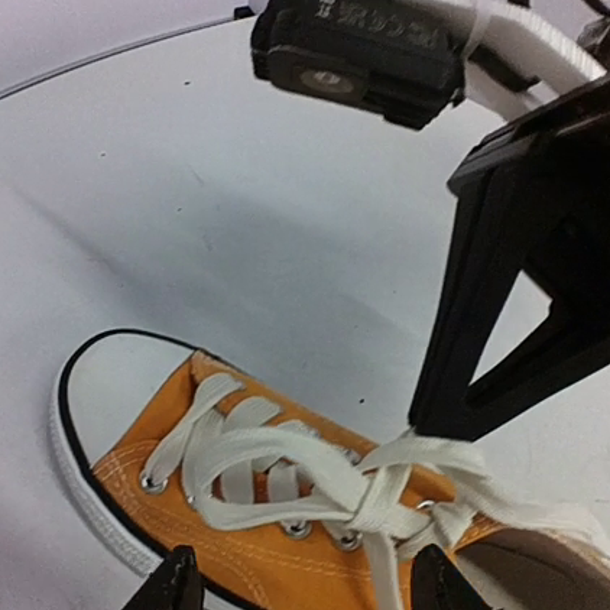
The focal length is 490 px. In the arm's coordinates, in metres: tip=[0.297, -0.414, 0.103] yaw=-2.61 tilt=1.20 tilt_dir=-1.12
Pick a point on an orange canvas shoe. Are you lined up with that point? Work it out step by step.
Orange canvas shoe: pixel (305, 519)
Going straight down, the gripper lands at: (271, 607)
Gap right in the image ≈ 0.006 m
Gap up in the image ≈ 0.024 m
Image right, in the arm's axes = (cos(yaw), sin(yaw)) = (cos(-2.61), sin(-2.61)) = (-0.862, -0.507)
Image up, in the arm's axes = (-sin(yaw), cos(yaw)) = (0.507, -0.862)
Move = gap right × image right + gap up × image up = 0.006 × (-0.862, -0.507) + 0.024 × (0.507, -0.862) = (0.007, -0.024) m
Target = tip + move = (0.297, -0.414) + (0.007, -0.024) = (0.304, -0.438) m
Distance to move = √(0.007² + (-0.024)²) = 0.025 m
Lined up (within 0.02 m)? 0.025 ≥ 0.02, so no
